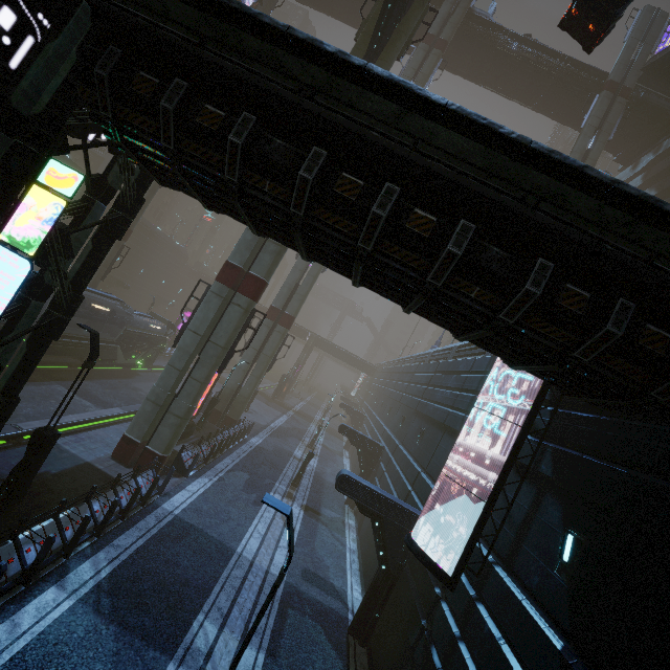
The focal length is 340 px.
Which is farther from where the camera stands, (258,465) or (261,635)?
(258,465)

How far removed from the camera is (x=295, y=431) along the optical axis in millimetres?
37219

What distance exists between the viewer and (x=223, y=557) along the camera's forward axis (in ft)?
41.2

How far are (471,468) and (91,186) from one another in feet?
46.7

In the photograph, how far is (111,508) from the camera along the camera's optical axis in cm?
1052

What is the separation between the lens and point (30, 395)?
60.7ft

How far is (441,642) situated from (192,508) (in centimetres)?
1068

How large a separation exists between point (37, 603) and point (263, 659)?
5.97 metres

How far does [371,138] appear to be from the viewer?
5340mm

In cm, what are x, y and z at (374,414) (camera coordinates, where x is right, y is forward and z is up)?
(436, 3722, -878)

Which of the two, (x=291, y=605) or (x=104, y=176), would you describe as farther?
(x=291, y=605)

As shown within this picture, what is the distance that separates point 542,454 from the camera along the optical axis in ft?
27.3

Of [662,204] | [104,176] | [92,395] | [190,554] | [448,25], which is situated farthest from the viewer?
[448,25]

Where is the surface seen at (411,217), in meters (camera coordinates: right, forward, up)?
(1.25, 5.44, 1.91)

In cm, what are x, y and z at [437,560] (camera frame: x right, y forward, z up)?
(317, 1040, -700)

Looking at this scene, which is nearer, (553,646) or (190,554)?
(553,646)

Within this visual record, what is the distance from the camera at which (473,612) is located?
7.82m

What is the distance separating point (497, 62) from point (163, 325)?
132 ft

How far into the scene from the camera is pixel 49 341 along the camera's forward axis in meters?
8.48

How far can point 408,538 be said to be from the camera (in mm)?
9836

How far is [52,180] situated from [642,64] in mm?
42799

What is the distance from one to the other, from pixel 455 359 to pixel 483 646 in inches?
590

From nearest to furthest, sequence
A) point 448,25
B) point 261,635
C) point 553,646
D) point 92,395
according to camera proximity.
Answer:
point 553,646 < point 261,635 < point 92,395 < point 448,25
